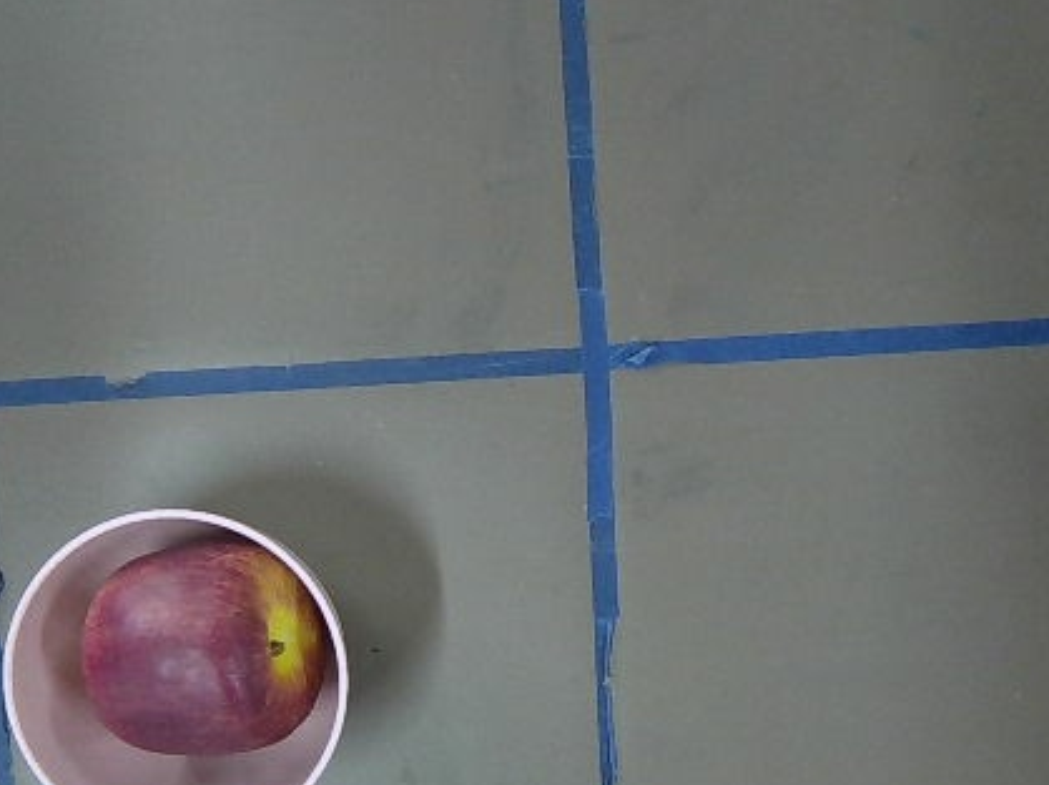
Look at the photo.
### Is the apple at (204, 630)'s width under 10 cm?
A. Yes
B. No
A

